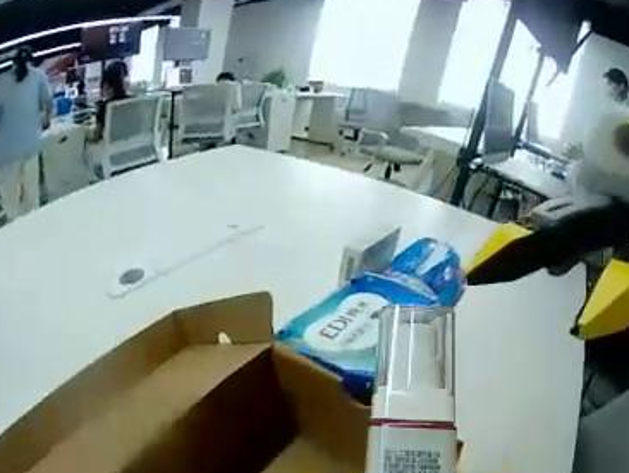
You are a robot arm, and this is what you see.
The spot at pixel (427, 344) is how far from the camera?
[A] 10.9 cm
[B] 20.5 cm
A
What is the distance between the camera and the spot at pixel (428, 74)?
[A] 412.4 cm
[B] 810.5 cm
[C] 578.1 cm
[D] 1136.2 cm
A
Tell me how far into the scene the spot at pixel (177, 176) sits, measured from the camera.
[A] 62.4 cm
[B] 92.8 cm
B
Give me the depth of the spot at pixel (578, 434).
[A] 27.3 cm
[B] 17.9 cm
A
Tell me how far into the scene the spot at pixel (231, 61) sits, measured from the camera.
[A] 1523.5 cm
[B] 925.7 cm
[C] 562.5 cm
[D] 341.8 cm
C
